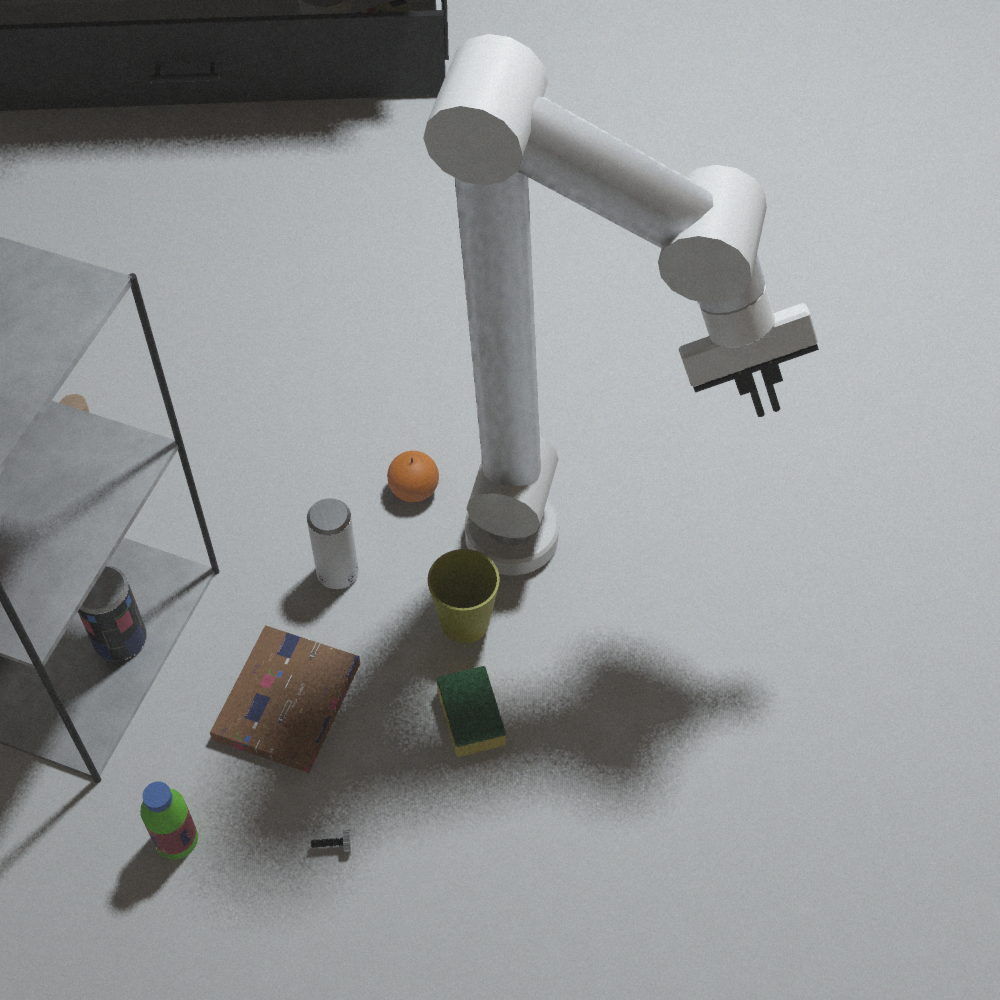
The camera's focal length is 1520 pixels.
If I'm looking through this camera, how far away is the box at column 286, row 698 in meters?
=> 1.81 metres
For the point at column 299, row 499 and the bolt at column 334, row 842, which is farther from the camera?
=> the point at column 299, row 499
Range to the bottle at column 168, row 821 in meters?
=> 1.65 metres
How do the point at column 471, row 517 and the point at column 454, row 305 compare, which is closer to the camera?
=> the point at column 471, row 517
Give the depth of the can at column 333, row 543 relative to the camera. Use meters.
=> 1.83 metres
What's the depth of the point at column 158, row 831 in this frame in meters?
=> 1.66 metres
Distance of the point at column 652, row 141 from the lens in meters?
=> 2.39 metres
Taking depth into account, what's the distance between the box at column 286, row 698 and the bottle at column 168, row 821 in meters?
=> 0.23 metres
